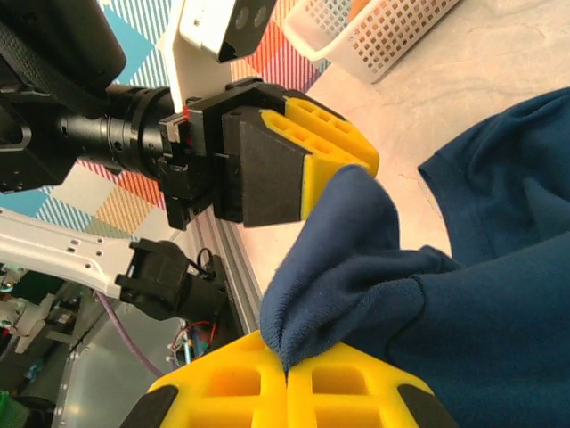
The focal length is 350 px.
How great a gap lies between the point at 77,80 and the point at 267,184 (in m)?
0.12

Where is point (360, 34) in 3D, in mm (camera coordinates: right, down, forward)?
(100, -227, 436)

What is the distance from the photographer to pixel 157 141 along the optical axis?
0.19 meters

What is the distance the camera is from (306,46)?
1.575 ft

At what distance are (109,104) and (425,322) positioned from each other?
19.7 cm

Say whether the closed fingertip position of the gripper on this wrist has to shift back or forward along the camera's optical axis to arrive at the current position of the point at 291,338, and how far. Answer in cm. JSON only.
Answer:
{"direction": "back", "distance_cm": 2.2}

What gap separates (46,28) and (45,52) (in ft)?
0.04

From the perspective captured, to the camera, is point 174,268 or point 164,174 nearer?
point 164,174

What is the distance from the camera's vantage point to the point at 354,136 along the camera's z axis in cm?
19.5

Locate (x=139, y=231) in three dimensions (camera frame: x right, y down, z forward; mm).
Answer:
(-305, 35, 753)

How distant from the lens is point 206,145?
17.0cm

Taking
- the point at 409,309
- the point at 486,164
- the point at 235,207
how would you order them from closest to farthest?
1. the point at 409,309
2. the point at 235,207
3. the point at 486,164

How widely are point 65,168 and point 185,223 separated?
0.11 metres

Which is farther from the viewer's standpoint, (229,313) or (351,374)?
(229,313)

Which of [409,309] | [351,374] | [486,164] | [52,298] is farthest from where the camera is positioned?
[52,298]

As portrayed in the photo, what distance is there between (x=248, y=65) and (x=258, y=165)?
56.2 cm

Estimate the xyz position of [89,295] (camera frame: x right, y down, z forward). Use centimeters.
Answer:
(-57.9, 24.2, 105.0)

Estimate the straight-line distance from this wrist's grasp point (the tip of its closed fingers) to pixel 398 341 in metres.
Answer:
0.03

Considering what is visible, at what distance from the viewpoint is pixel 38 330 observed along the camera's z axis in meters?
1.16

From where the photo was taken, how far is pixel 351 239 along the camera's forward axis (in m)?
0.10

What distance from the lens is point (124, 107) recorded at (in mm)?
199

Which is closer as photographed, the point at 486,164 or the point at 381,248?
the point at 381,248

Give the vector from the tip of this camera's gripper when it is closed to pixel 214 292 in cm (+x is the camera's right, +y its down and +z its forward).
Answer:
(-9.5, 7.2, 39.7)

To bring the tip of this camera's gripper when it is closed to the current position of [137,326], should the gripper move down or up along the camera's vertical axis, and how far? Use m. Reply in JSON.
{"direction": "down", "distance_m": 0.181}

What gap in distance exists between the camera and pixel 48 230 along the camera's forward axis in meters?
0.40

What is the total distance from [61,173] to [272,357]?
0.736 feet

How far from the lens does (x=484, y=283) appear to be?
111 mm
